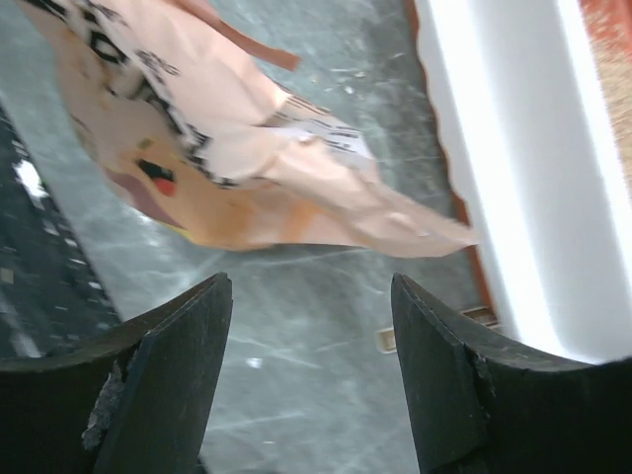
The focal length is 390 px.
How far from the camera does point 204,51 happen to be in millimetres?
203

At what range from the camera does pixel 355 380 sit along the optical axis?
32.6 cm

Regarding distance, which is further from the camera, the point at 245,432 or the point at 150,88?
the point at 245,432

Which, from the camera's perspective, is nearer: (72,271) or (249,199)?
(249,199)

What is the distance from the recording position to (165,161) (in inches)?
8.59

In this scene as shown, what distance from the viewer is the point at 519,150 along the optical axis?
22.1 centimetres

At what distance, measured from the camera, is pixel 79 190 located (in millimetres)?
304

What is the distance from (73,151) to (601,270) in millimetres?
365

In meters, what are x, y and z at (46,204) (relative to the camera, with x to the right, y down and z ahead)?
(-0.216, -0.024, 0.300)

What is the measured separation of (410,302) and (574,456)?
0.069m

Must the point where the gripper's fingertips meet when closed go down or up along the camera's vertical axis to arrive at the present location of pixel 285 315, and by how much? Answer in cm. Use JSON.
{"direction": "down", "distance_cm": 4.8}

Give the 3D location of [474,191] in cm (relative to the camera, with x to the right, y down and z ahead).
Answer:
(9.2, -2.7, 23.5)

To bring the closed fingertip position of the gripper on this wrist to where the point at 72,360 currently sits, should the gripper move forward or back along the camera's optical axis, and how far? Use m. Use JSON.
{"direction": "back", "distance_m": 0.082}

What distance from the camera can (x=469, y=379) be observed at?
0.226 ft

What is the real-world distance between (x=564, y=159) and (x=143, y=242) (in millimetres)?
293

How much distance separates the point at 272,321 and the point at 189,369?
21.7 cm

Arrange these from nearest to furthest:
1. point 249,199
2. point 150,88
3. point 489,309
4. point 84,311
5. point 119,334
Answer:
point 119,334 < point 150,88 < point 249,199 < point 84,311 < point 489,309

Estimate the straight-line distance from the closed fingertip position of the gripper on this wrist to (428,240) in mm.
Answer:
59

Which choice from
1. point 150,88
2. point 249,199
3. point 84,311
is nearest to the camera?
point 150,88

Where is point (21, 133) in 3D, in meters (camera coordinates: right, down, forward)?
(-0.237, -0.079, 0.301)

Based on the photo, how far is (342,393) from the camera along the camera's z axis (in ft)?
1.064

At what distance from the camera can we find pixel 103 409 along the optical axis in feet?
0.214

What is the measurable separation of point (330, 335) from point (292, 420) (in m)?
0.075

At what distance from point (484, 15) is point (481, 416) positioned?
23.3 cm

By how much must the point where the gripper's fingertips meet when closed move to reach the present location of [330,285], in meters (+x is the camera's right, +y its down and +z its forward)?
(0.011, 0.024, 0.178)

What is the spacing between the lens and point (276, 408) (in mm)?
317
